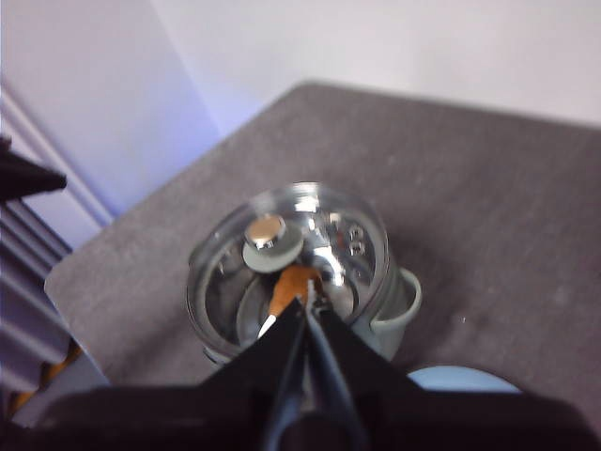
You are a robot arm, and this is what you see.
So how far away from us is the steamer at [300, 272] in this picture in inches? Tell me briefly. 20.1 in.
So how far away from us is the point at [336, 388] in this picture in inches? Tell me briefly. 3.3 in.
So how far away from us is the point at [481, 212] in this picture in inches? Tell me briefly. 24.5 in.
So how far away from us is the point at [342, 388] in this picture in inches? Tell me briefly. 3.2 in.
So how far away from us is the point at [33, 354] in this picture in inches? Tell me briefly. 62.1 in.
So how far away from us is the point at [37, 299] in this picture in inches? Tell me briefly. 59.3 in.
Estimate how far from the lens the point at [294, 339] is. [inches] Tell me briefly. It's roughly 3.9 in from the lens.
